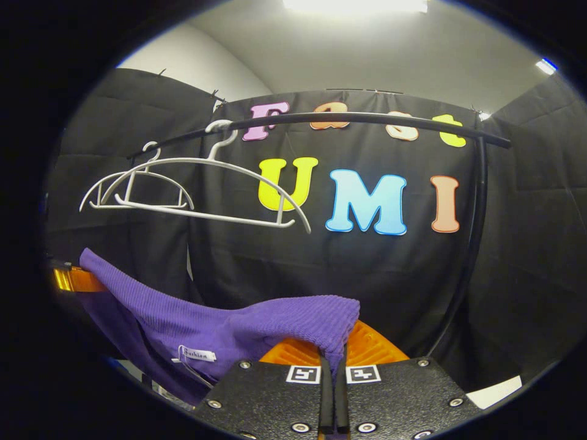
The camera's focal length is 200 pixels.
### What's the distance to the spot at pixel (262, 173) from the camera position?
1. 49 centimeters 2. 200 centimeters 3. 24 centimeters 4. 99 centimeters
4

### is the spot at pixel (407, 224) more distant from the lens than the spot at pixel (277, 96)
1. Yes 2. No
2

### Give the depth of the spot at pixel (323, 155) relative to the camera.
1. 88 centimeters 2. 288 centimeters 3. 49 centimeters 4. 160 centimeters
1

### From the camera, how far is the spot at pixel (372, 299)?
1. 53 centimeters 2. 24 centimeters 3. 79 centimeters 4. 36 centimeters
3

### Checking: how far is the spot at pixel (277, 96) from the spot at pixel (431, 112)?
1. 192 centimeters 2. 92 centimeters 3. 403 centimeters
2

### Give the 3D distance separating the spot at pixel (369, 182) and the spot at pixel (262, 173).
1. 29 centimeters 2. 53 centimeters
2

